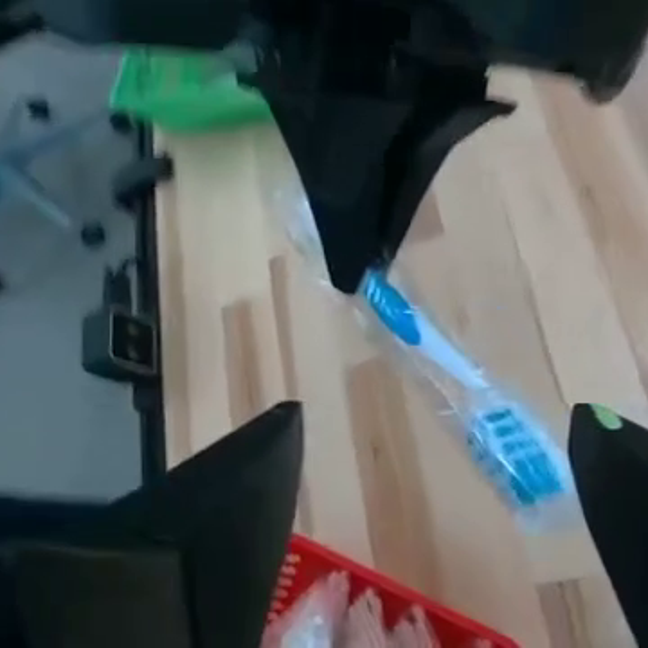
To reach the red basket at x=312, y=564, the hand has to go left.
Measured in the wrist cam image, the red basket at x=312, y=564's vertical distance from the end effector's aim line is 17.7 centimetres down.
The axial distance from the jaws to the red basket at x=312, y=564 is 15.7 centimetres.
